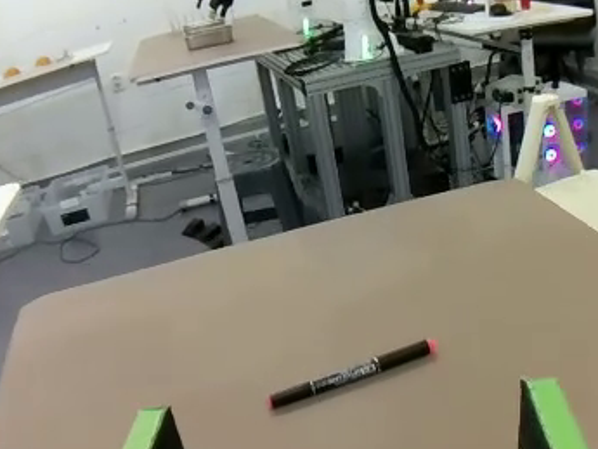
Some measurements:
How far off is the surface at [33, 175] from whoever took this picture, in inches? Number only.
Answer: 160.2
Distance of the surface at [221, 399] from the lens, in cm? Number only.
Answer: 46.9
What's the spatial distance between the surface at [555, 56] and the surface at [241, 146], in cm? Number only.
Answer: 202.8
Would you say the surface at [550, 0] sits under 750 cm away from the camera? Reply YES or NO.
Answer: YES
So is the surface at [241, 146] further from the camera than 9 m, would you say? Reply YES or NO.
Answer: NO
